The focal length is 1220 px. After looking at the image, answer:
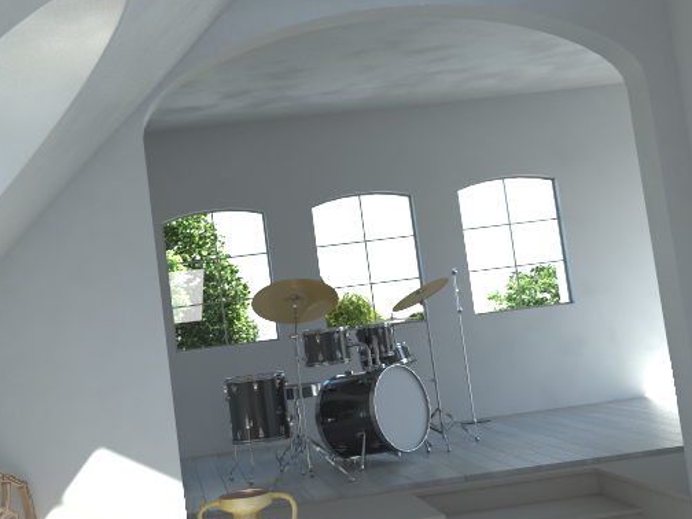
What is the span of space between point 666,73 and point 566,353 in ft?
18.1

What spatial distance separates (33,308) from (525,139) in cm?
676

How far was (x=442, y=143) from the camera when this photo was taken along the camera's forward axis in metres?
11.4

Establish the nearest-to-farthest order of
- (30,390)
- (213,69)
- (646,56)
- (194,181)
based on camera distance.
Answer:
(30,390) → (646,56) → (213,69) → (194,181)

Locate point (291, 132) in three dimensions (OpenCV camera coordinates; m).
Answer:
(-0.50, -1.18, 11.23)

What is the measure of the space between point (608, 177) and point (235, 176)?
3526mm

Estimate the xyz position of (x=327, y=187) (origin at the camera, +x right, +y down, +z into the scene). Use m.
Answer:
(-0.17, -0.67, 11.25)

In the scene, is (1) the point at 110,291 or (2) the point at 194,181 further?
(2) the point at 194,181

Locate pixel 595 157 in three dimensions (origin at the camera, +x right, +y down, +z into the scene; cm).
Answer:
(234, -97, 1167)

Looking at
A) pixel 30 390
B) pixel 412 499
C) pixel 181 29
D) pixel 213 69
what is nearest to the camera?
pixel 181 29

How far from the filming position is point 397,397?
8915 millimetres

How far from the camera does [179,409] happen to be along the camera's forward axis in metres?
10.9

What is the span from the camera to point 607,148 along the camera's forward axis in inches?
460

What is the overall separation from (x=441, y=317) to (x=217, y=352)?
2080mm

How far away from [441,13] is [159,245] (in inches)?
208

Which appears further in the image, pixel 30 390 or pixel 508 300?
pixel 508 300

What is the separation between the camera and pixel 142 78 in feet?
17.5

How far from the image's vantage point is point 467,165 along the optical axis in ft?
37.6

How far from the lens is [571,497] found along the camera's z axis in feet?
25.5

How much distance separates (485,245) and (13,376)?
6544mm

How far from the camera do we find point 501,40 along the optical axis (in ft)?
29.5

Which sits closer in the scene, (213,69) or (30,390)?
(30,390)

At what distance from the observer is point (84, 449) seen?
576 cm
